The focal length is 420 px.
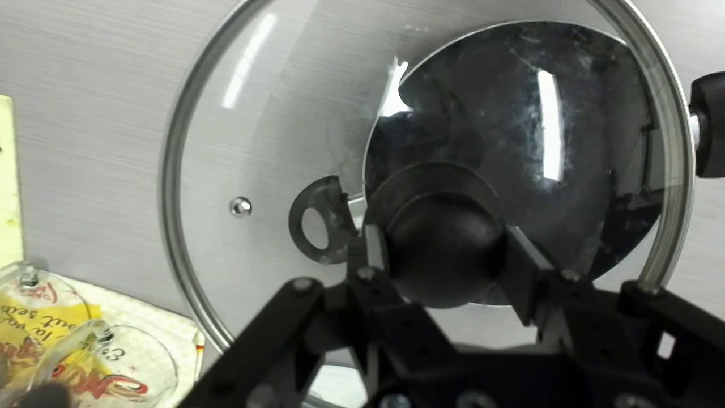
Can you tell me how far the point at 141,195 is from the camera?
505 millimetres

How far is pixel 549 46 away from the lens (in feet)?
0.633

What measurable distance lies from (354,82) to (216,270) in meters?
0.294

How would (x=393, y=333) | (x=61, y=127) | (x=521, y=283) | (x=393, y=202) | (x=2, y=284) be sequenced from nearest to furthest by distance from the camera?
(x=393, y=333)
(x=521, y=283)
(x=393, y=202)
(x=61, y=127)
(x=2, y=284)

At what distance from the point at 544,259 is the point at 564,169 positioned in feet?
0.283

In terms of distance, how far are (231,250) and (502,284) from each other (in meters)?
0.422

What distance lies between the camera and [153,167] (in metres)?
0.488

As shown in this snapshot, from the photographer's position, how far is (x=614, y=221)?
0.214 m

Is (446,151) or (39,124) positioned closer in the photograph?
(446,151)

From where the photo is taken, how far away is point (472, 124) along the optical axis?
0.202m

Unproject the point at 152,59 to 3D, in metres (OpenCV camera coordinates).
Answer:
(-0.222, -0.153, 0.437)

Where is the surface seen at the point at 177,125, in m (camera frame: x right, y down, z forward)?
(-0.089, -0.038, 0.198)

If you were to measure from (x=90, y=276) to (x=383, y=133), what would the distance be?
0.543 metres

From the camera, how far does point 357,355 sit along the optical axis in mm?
123

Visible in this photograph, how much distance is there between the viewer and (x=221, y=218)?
1.651ft

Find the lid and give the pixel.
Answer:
[255, 141]

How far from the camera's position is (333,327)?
0.116 meters

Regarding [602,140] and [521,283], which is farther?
[602,140]
